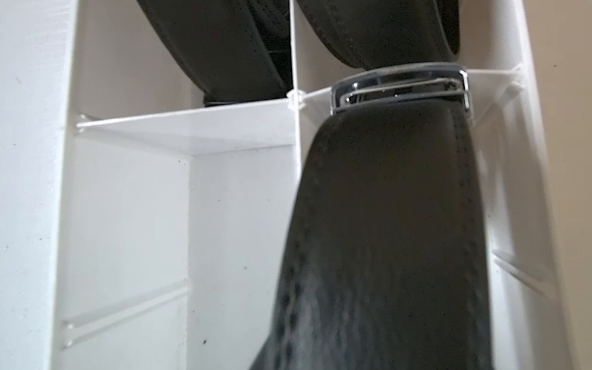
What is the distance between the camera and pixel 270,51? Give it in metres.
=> 0.135
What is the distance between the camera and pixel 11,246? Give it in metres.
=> 0.242
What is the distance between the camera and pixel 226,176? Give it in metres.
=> 0.219
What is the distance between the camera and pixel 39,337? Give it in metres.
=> 0.235
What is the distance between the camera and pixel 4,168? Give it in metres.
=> 0.246
